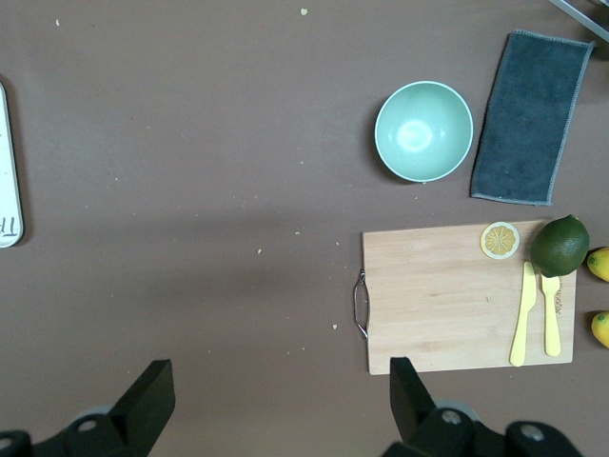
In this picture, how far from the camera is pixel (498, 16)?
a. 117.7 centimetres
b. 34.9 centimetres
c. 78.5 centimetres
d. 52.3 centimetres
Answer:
d.
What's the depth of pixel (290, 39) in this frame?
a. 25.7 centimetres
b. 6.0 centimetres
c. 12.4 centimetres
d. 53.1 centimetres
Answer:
d.
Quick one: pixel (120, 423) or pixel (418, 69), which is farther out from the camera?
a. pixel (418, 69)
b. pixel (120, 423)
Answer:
a.
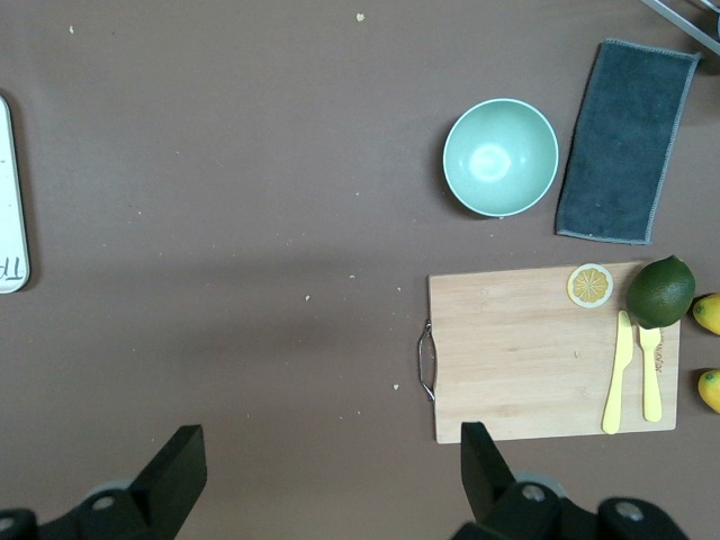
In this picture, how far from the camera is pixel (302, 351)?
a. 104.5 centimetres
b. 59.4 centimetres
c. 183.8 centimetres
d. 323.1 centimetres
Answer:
b.
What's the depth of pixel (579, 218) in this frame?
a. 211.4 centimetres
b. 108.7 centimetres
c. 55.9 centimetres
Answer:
c.
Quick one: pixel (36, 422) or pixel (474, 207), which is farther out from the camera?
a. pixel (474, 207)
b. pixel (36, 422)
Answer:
b.
